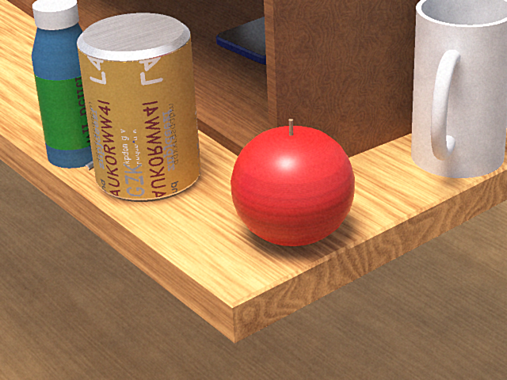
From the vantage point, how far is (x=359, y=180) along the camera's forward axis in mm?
737

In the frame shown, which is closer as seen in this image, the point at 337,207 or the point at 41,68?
the point at 337,207

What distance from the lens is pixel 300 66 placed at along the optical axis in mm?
703

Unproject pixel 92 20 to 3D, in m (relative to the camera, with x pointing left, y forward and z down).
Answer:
(0.149, 0.990, -0.157)

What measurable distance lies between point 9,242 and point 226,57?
101.9 centimetres

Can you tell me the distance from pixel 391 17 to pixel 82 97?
221 mm

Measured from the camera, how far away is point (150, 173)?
2.325ft

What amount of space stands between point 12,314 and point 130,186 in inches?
39.13

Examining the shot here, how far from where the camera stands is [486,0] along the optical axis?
0.726 metres

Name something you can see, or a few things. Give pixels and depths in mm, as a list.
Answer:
- can (140, 105): 683 mm

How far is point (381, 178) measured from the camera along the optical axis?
73.7cm

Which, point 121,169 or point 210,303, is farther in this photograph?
point 121,169

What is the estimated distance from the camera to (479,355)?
4.972 ft

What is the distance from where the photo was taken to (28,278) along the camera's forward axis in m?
1.727

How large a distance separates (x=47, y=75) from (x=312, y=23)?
18.6 centimetres

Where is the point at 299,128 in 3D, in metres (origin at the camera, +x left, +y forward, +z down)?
(-0.028, 0.655, -0.038)

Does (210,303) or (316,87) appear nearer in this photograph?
(210,303)

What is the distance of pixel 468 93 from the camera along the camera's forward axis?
0.700m
